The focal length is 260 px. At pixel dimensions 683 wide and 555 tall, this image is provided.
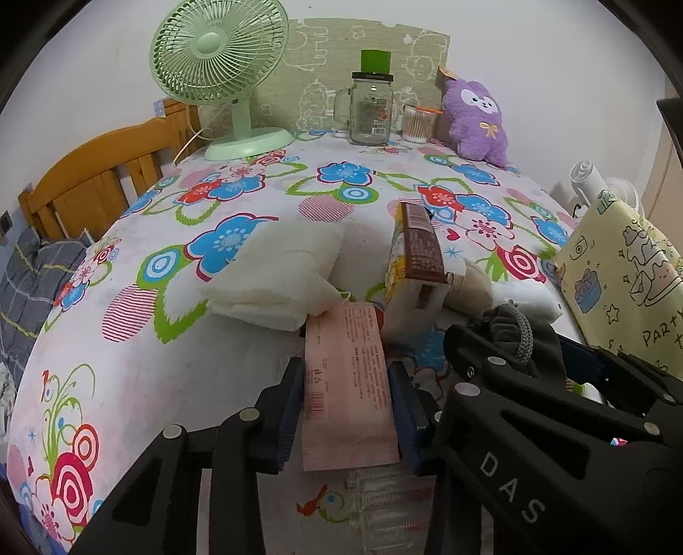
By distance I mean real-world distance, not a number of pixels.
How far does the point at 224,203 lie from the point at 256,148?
18.7 centimetres

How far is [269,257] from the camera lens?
15.2 centimetres

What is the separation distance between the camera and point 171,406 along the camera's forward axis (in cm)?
11.0

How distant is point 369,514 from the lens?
0.273 feet

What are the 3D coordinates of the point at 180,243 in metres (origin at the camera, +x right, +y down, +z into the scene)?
(-0.152, -0.051, 0.206)

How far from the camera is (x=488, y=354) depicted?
0.09m

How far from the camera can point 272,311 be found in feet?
0.42

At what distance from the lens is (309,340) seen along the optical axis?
131mm

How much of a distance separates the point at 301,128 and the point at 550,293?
57.3 cm

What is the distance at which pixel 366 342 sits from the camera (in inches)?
5.12

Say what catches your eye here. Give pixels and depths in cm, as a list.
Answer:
- pink flat packet (346, 384): 11.2 cm
- floral tablecloth (150, 342): 13.5 cm

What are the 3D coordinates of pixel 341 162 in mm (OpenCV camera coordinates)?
(-5, -195, 340)

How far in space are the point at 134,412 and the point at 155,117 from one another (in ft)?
2.20

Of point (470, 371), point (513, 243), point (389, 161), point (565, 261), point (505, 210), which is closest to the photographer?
point (470, 371)

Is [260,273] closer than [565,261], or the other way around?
[260,273]

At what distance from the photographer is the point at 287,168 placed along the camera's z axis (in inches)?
12.70

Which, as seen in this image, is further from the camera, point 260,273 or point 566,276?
point 566,276

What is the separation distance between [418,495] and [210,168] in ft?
1.50
